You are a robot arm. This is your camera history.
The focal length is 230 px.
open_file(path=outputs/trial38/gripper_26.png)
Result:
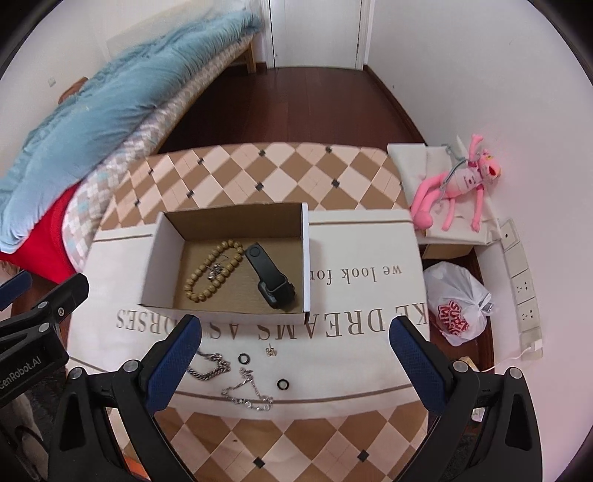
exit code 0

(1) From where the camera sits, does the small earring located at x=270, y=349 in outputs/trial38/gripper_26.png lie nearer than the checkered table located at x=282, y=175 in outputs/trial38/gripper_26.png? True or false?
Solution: True.
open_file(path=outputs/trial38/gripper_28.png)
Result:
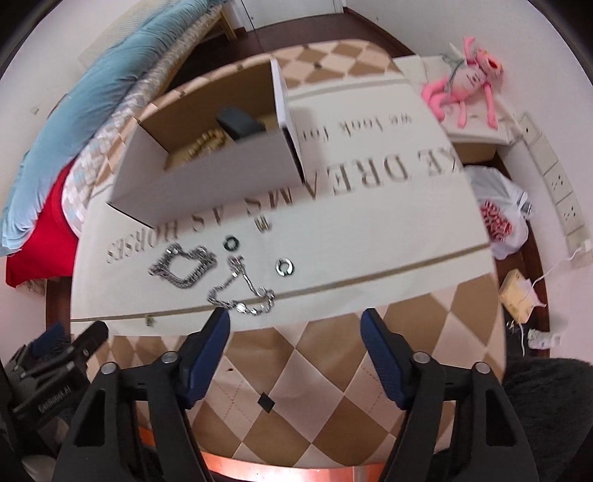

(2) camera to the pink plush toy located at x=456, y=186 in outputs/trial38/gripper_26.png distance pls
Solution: 60.3cm.
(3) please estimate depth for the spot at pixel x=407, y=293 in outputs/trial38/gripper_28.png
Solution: 15.3cm.
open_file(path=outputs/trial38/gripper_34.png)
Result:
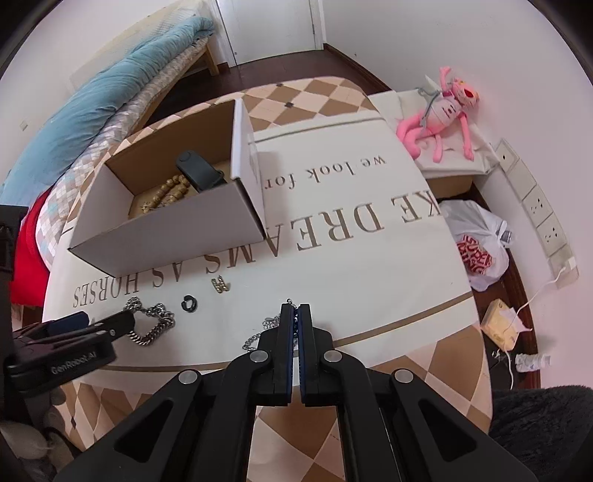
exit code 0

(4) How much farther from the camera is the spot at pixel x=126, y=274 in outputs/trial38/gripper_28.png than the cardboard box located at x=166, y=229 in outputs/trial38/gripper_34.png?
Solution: 7.5cm.
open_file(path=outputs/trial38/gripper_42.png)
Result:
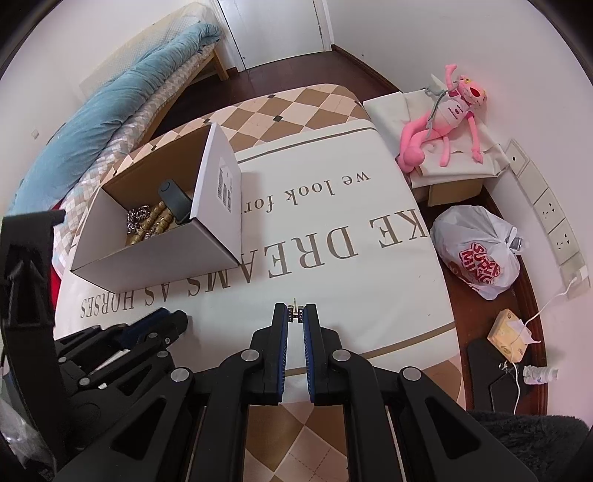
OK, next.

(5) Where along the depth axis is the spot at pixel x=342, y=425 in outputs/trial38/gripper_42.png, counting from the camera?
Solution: 11.9cm.
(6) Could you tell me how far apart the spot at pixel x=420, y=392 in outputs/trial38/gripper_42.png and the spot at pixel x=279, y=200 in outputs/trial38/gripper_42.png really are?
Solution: 19.1cm.
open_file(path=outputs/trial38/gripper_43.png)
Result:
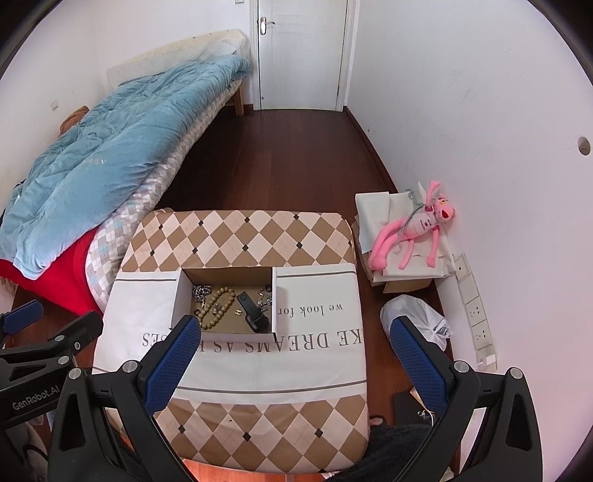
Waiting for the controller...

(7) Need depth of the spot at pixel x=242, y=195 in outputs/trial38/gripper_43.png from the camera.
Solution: 126.1cm.
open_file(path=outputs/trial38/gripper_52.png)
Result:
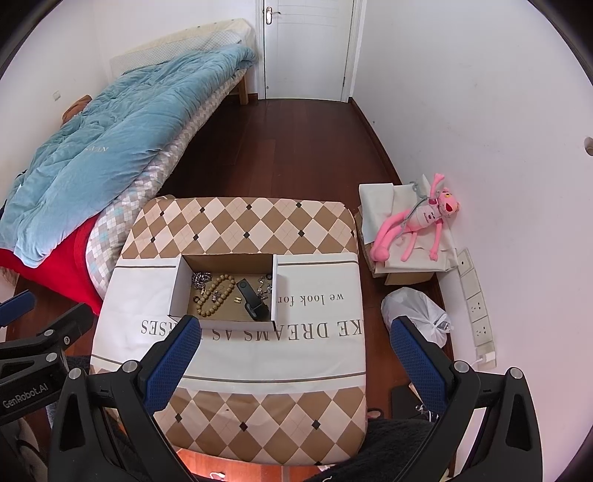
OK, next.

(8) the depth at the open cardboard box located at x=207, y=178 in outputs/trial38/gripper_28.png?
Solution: 16.6cm.
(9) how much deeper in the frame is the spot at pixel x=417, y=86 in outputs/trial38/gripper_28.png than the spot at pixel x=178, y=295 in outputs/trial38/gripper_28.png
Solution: 30.0cm.
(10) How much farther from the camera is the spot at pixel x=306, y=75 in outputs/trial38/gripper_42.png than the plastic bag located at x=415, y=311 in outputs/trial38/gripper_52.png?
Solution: 58.9cm.
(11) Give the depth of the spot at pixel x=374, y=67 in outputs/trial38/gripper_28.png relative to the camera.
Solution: 23.0cm.
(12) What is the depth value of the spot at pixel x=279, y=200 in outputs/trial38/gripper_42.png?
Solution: 21.2cm.
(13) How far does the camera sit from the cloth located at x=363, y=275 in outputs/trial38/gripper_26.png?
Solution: 28.1cm.
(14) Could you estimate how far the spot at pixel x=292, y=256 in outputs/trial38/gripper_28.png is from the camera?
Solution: 18.0cm.
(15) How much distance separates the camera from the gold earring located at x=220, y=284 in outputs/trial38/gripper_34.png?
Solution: 17.3cm.
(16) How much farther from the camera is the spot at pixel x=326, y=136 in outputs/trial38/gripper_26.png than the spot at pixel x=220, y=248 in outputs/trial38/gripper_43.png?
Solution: 59.5cm.
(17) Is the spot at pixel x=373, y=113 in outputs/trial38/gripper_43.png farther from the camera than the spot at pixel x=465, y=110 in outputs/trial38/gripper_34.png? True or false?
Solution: True.
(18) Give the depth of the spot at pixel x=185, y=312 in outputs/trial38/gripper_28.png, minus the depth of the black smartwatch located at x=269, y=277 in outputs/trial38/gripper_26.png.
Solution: -4.2cm.
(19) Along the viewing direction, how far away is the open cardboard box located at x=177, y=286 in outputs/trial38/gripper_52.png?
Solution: 36.7cm.
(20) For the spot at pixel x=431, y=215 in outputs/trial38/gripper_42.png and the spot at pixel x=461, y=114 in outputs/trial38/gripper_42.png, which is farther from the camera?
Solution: The spot at pixel x=431, y=215 in outputs/trial38/gripper_42.png.
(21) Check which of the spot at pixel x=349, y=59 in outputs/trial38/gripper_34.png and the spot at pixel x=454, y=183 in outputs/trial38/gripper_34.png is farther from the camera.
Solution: The spot at pixel x=349, y=59 in outputs/trial38/gripper_34.png.
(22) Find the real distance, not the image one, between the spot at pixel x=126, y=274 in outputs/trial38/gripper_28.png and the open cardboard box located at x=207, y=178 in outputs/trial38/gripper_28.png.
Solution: 16.6cm.
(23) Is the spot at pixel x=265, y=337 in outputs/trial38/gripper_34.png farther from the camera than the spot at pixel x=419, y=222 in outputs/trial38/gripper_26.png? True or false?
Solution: False.
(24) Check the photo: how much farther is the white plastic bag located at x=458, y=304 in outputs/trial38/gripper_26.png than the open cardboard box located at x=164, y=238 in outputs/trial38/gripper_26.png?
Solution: 27.1cm.
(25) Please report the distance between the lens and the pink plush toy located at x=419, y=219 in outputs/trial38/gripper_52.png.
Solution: 78.8cm.
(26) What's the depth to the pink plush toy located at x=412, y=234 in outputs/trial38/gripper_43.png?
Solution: 82.6cm.
